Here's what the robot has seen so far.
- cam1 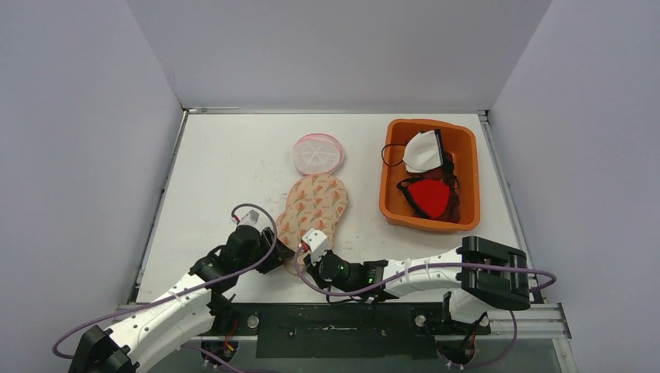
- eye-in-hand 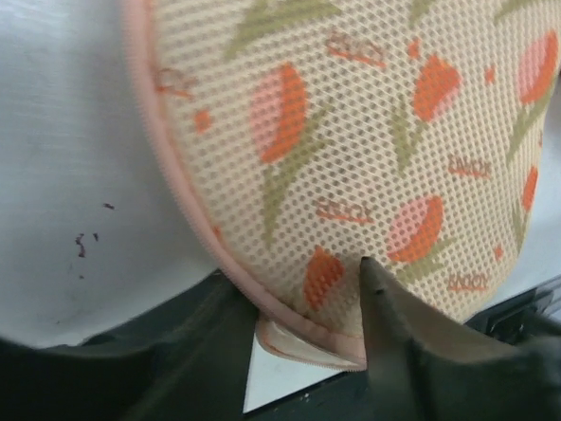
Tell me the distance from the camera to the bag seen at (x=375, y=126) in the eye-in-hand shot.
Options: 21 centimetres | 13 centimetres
13 centimetres
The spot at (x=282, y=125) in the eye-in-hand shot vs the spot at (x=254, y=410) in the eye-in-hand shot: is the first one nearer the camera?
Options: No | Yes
Yes
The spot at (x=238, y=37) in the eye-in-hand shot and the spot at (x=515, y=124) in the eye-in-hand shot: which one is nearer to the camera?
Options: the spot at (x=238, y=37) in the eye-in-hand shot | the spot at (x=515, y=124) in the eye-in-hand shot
the spot at (x=238, y=37) in the eye-in-hand shot
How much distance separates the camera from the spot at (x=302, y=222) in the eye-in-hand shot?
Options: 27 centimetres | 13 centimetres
13 centimetres
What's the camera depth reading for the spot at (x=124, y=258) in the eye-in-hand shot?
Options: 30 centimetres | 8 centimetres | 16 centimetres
16 centimetres
